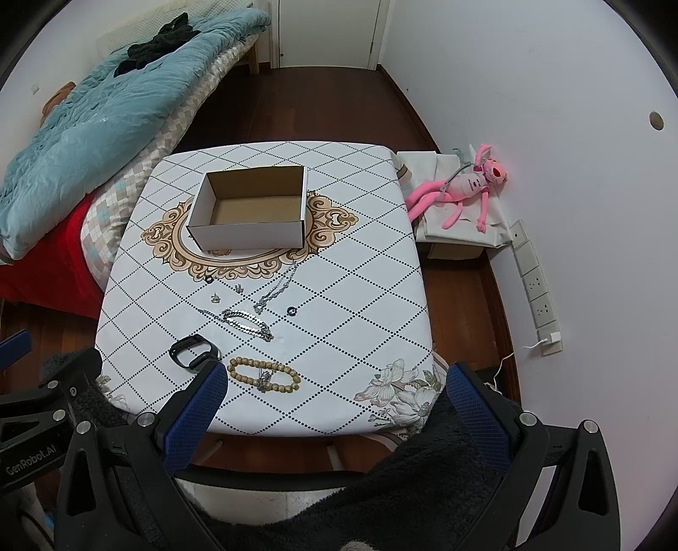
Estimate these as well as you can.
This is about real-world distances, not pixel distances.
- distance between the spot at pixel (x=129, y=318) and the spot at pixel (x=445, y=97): 55.5 inches
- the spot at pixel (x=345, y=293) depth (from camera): 14.9 inches
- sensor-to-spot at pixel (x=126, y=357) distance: 11.8 inches
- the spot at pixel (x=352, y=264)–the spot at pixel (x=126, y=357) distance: 15.5 inches
